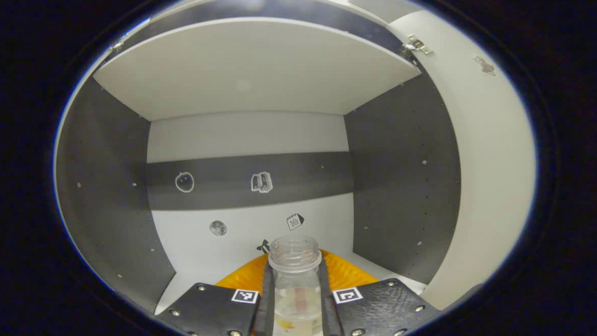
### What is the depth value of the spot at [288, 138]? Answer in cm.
About 35.4 centimetres

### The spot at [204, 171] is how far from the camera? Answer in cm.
About 28.8 centimetres

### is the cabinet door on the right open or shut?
it's swung open.

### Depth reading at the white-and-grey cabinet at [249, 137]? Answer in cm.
About 32.6 centimetres

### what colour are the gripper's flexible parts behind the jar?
they're a yellow-orange colour.

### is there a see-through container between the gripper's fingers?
yes, there is.

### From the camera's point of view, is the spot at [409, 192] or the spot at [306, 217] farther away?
The spot at [306, 217]

